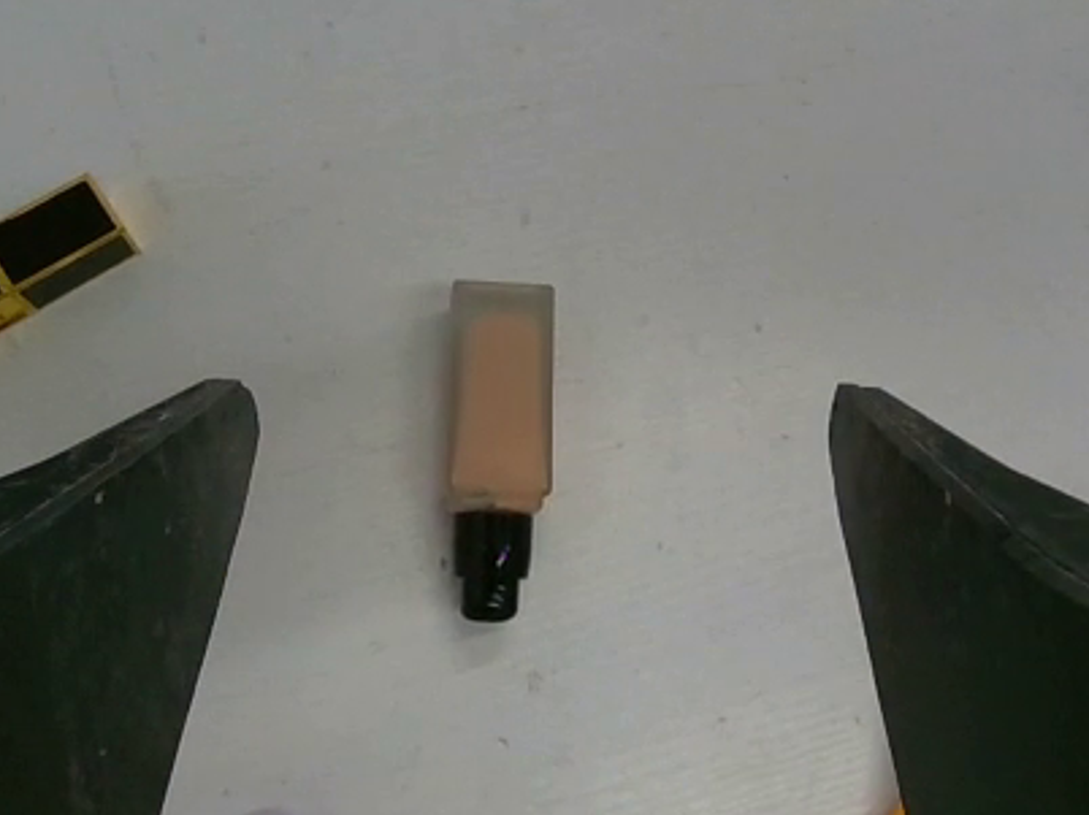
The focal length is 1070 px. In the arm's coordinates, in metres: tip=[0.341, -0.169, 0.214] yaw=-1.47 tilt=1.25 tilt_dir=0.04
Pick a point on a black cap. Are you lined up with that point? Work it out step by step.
Black cap: at (491, 542)
Going straight down, the gripper lands at: (441, 557)
Offset right in the picture ≈ 0.013 m
Offset up in the picture ≈ 0.002 m
Picture right, in the arm's axes = (cos(yaw), sin(yaw)) = (cos(-1.47), sin(-1.47)) = (0.101, -0.995)
Picture up, in the arm's axes = (-sin(yaw), cos(yaw)) = (0.995, 0.101)
Move = offset right × picture right + offset up × picture up = 0.013 × (0.101, -0.995) + 0.002 × (0.995, 0.101) = (0.003, -0.013) m
New position = tip + move = (0.341, -0.169) + (0.003, -0.013) = (0.344, -0.182) m
Distance to move = √(0.003² + (-0.013)²) = 0.013 m
Lined up (within 0.02 m)? 0.013 < 0.02, so yes
